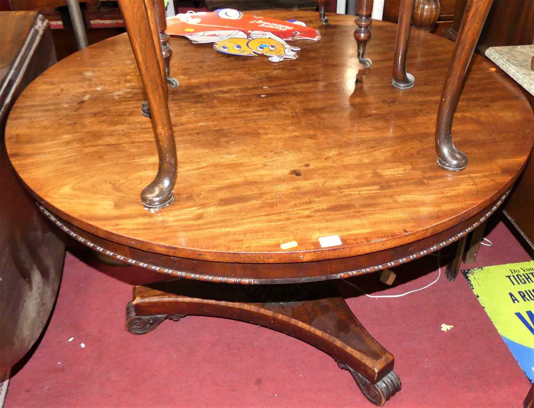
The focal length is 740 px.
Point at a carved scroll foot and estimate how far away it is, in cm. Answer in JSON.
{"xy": [377, 388], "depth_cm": 197.6}
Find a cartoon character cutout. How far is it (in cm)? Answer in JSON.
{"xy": [258, 46], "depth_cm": 210.0}
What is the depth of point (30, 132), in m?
1.720
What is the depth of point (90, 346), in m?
2.182
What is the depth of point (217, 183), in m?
1.583
